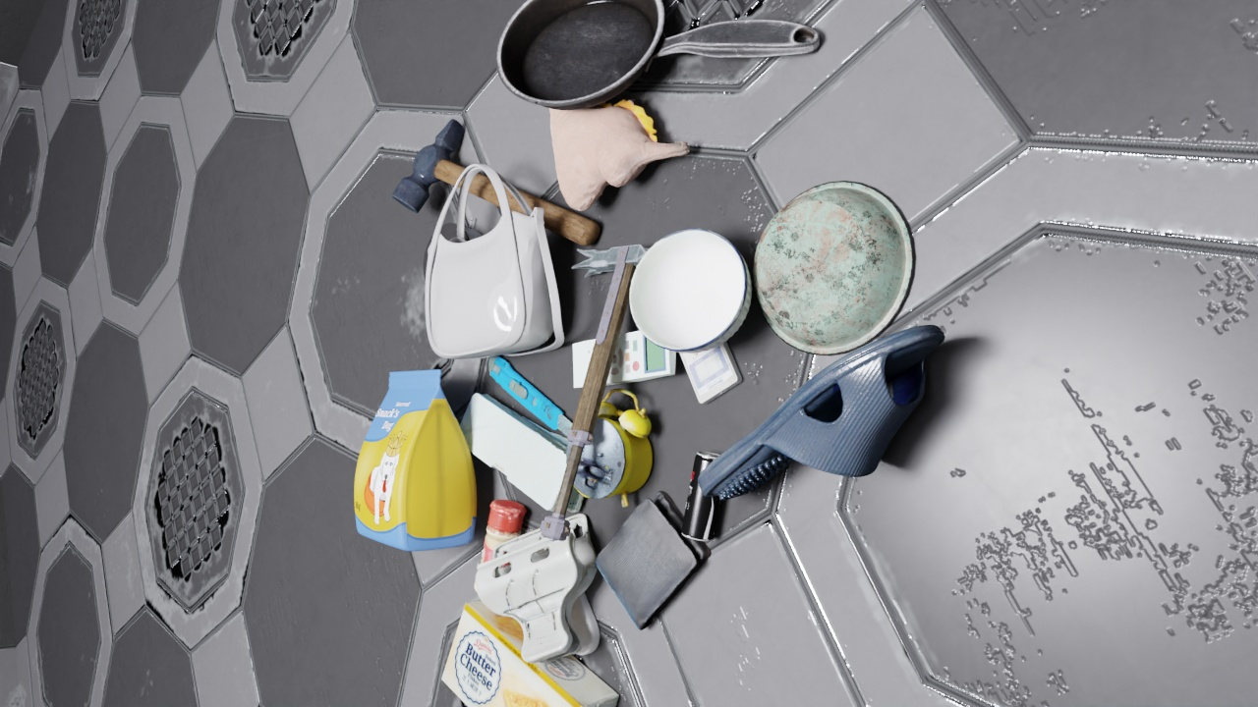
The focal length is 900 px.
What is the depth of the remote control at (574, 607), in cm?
98.4
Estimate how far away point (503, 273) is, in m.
0.983
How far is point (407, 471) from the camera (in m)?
1.035
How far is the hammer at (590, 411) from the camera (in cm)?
90.8
